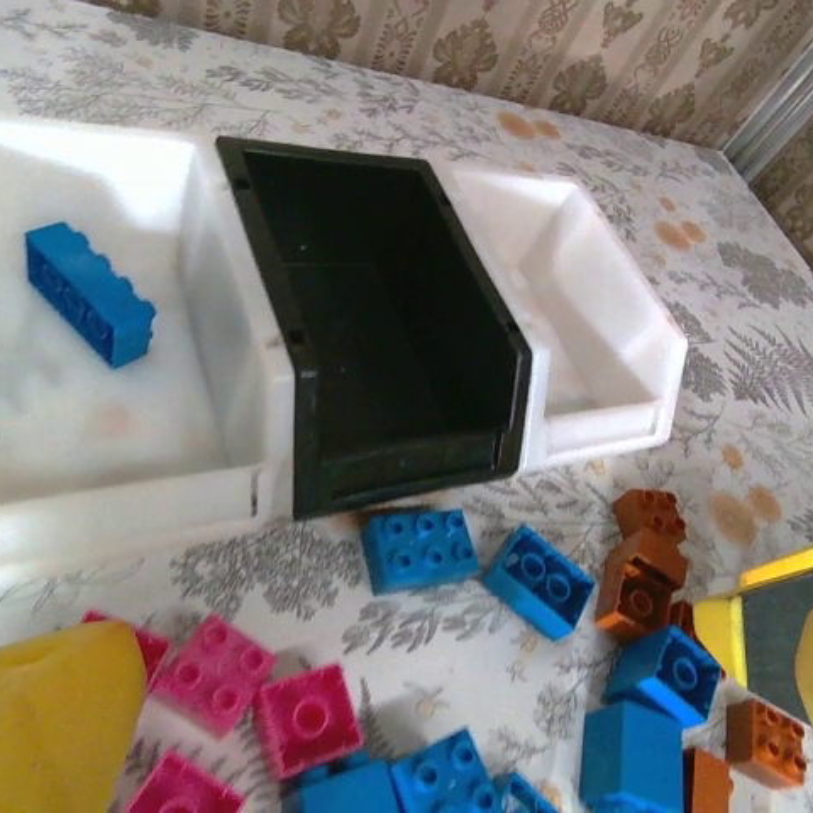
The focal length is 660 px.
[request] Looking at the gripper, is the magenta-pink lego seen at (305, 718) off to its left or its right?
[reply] Pretty sure it's left.
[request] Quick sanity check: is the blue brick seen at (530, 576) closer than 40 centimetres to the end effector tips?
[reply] Yes.
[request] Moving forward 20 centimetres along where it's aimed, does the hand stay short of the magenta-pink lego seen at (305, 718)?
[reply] No.
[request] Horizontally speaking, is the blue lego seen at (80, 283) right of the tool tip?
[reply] No.
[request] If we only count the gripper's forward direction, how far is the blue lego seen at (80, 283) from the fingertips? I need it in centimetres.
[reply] The blue lego seen at (80, 283): 21 centimetres.
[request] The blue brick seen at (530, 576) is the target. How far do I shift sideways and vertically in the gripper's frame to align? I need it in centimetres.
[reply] The sideways and vertical offset from the gripper's axis to the blue brick seen at (530, 576) is 3 centimetres right and 14 centimetres down.
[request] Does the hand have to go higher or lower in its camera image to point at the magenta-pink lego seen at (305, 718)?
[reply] Head down to aim at the magenta-pink lego seen at (305, 718).
